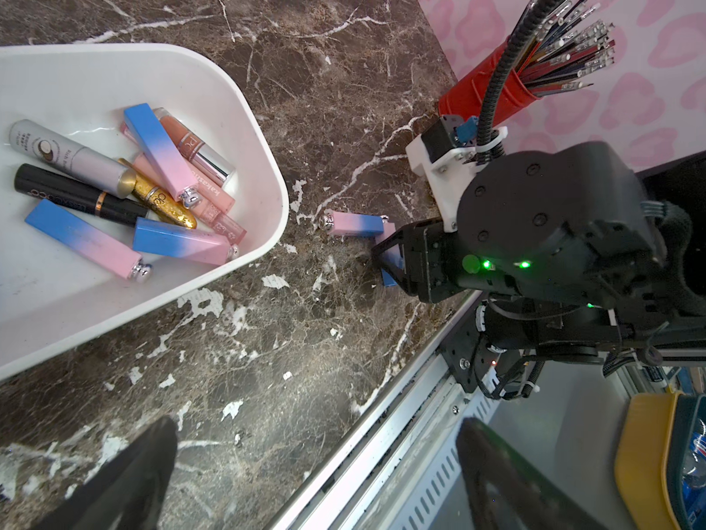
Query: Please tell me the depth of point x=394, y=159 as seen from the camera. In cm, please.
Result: 43 cm
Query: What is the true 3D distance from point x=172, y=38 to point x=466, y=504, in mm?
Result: 570 mm
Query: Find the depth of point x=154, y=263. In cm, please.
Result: 22 cm
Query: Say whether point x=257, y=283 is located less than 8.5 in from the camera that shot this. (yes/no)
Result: no
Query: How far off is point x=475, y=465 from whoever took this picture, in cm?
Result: 9 cm
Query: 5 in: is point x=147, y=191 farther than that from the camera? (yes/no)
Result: yes
